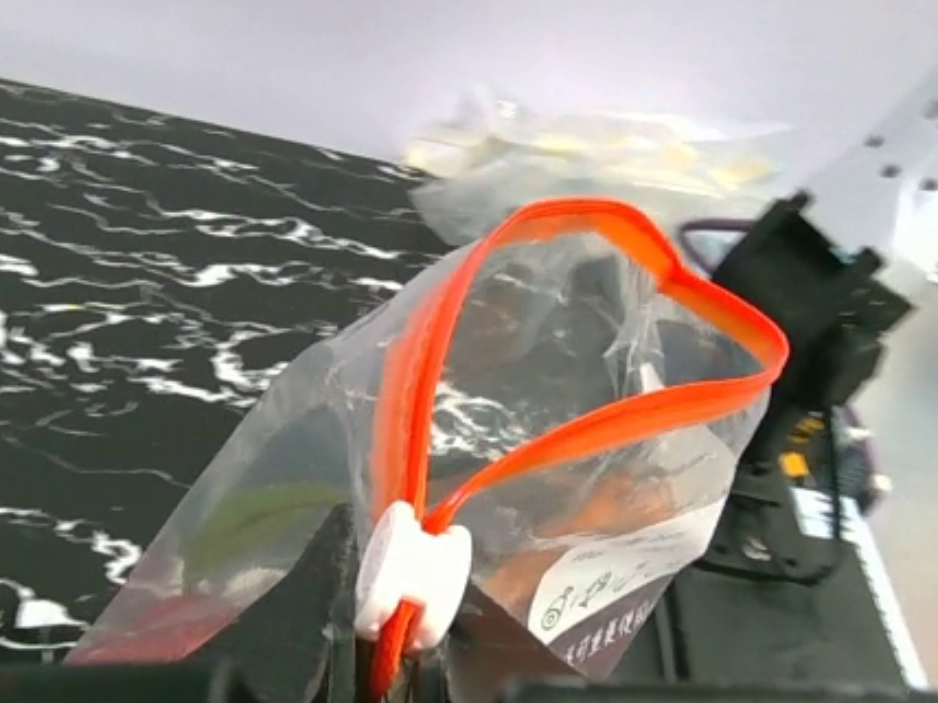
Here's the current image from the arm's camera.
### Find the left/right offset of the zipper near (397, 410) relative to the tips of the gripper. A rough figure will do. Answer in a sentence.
The off-center distance of the zipper near (397, 410) from the gripper centerline is 1 mm to the right.

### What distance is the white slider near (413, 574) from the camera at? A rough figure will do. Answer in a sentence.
Measured from the camera, the white slider near (413, 574) is 89 mm away.

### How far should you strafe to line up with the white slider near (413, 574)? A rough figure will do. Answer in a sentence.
The lateral move that lines the hand up with the white slider near (413, 574) is 3 mm to the right.

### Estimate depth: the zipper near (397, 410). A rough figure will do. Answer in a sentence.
The zipper near (397, 410) appears at a camera distance of 116 mm.

